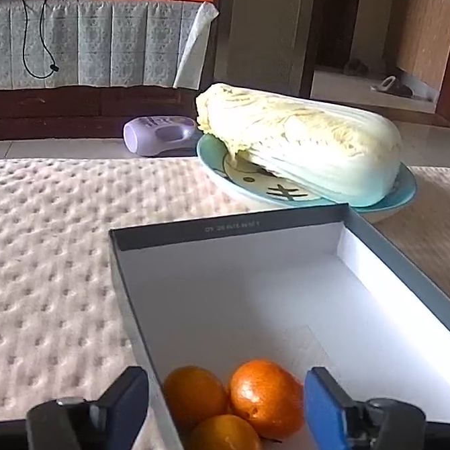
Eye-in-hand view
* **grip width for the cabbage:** 7.2 cm.
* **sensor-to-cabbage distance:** 39.9 cm.
